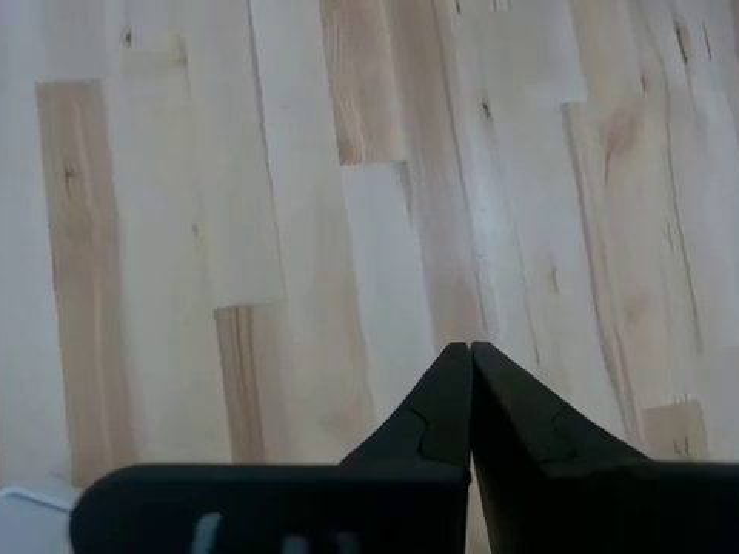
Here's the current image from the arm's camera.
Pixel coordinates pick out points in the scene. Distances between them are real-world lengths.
pixel (441, 186) / pixel (14, 497) distance: 31.5 centimetres
estimated 3D distance, pixel (602, 365) to pixel (387, 408): 14.8 centimetres
pixel (14, 497) distance from lens: 30.0 centimetres
d(pixel (97, 442), pixel (228, 280)): 12.4 centimetres
pixel (387, 408) camera distance: 31.5 centimetres
camera range to pixel (441, 186): 33.4 centimetres
measured depth of pixel (97, 442): 31.4 centimetres
